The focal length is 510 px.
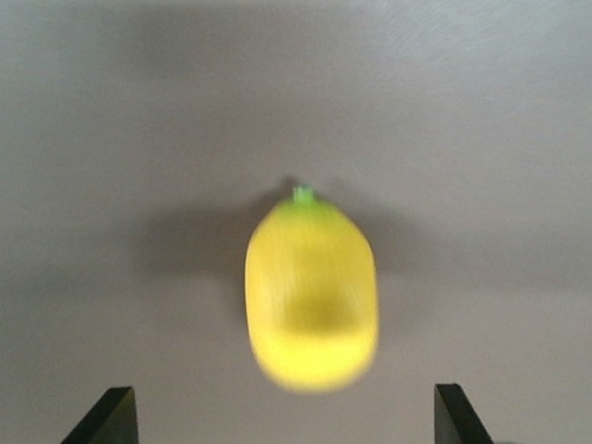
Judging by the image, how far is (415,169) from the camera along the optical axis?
0.24 m

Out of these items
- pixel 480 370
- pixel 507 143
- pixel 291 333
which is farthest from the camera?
pixel 480 370

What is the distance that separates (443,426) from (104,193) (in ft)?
0.63

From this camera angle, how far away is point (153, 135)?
0.794 feet

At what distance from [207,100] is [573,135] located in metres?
0.17

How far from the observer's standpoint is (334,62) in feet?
0.73

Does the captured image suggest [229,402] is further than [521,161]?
Yes

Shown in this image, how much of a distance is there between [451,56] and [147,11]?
5.31 inches

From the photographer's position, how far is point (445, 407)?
0.13 m

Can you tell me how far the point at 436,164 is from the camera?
0.24m

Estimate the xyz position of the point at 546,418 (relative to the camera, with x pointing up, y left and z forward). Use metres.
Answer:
(-0.115, -0.147, 0.291)

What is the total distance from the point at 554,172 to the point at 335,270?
12.0 cm

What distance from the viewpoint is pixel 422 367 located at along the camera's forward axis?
282 millimetres

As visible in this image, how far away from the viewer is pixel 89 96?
0.777 feet

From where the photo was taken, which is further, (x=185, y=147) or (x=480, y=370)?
(x=480, y=370)

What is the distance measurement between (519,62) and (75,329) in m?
0.27

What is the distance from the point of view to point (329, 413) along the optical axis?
0.30 metres

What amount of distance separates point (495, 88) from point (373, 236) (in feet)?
0.30

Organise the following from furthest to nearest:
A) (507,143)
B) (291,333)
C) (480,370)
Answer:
1. (480,370)
2. (507,143)
3. (291,333)

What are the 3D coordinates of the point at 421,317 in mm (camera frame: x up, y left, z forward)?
(-51, -67, 270)

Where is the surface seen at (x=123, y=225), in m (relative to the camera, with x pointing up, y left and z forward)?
(-0.002, 0.087, 0.260)

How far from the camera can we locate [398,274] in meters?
0.26
